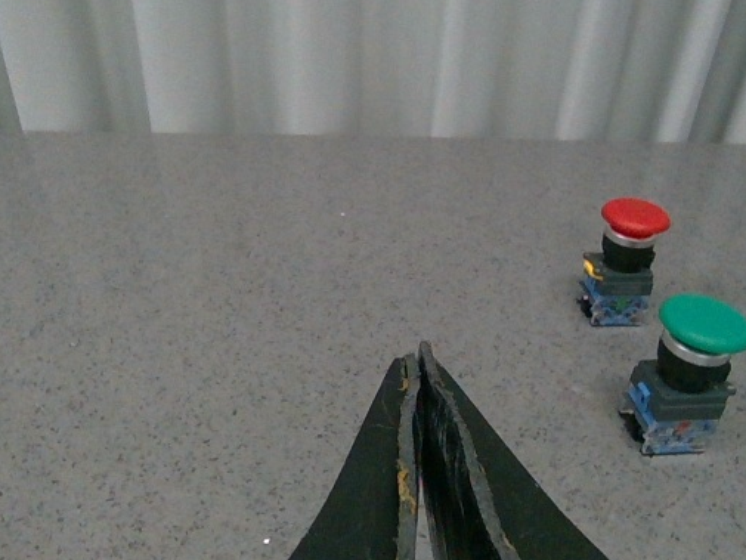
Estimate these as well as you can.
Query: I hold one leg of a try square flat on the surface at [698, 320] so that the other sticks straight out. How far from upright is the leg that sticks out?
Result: 3 degrees.
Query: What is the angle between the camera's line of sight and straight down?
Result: 57 degrees.
